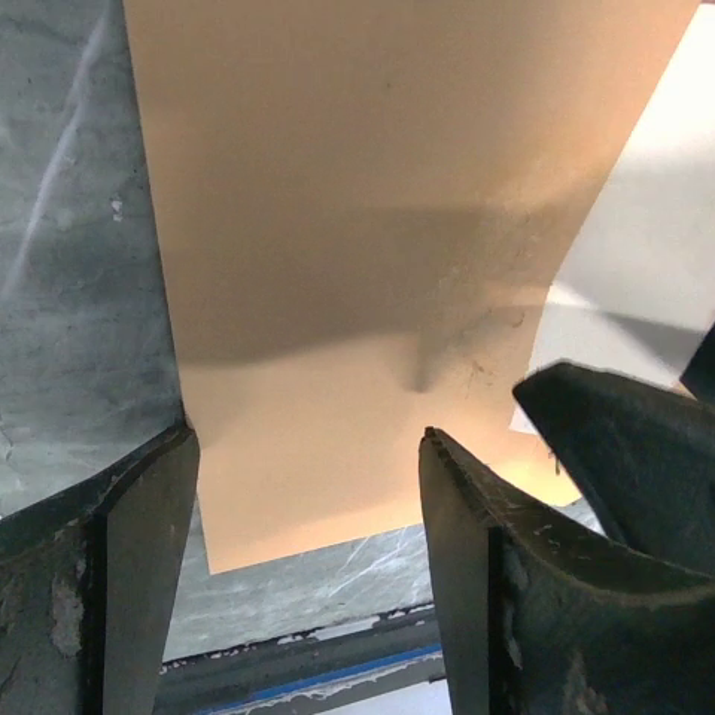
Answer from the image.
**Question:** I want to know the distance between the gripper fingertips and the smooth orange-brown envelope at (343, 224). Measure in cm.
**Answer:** Around 5.3 centimeters to the smooth orange-brown envelope at (343, 224).

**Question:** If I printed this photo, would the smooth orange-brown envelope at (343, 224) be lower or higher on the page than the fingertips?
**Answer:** In the photo, the smooth orange-brown envelope at (343, 224) appears higher than the fingertips.

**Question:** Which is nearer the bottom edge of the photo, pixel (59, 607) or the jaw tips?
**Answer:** Pixel (59, 607) is nearer the bottom of the photo than the jaw tips.

